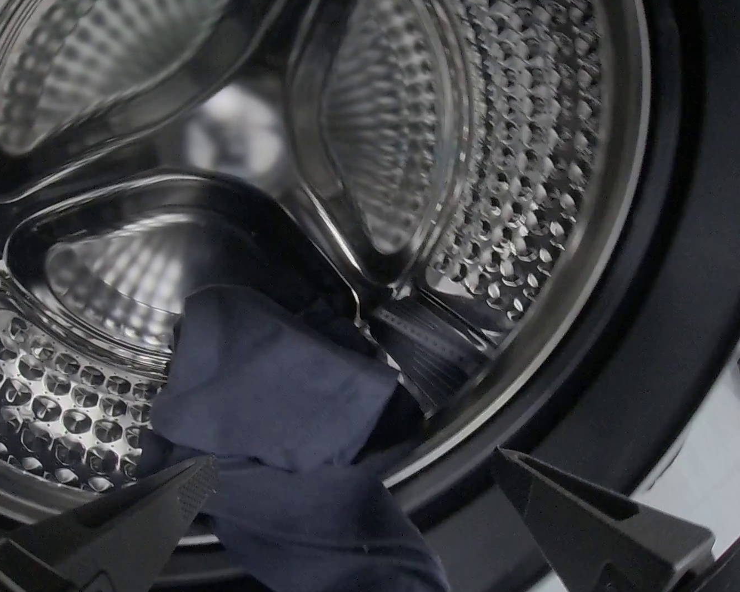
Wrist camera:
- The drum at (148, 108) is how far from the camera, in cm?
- about 16 centimeters
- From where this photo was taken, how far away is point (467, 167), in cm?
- about 31 centimeters
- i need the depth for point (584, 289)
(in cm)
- about 12 centimeters
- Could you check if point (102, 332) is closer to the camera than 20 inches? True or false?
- true
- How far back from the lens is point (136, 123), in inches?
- about 6 inches
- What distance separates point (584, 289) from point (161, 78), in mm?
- about 299 millimeters
